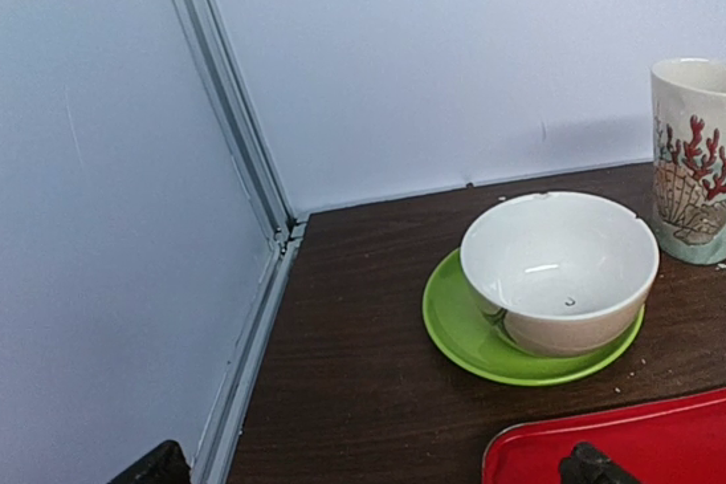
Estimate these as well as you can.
<question>Turn this picture through a full turn: is the red lid then on the right or left of it?
(1) right
(2) left</question>
<answer>1</answer>
<question>Would a rule saying the gripper must be to the left of the mug, in the camera's view, be satisfied?
(1) no
(2) yes</question>
<answer>2</answer>
<question>A hand reaching in from which edge of the photo is more likely to knock the red lid, left or right?
(1) right
(2) left</question>
<answer>1</answer>
<question>Using screen coordinates where y increases downward, is the dy needed to move a cursor from the mug to the red lid positive or negative?
(1) negative
(2) positive</question>
<answer>2</answer>
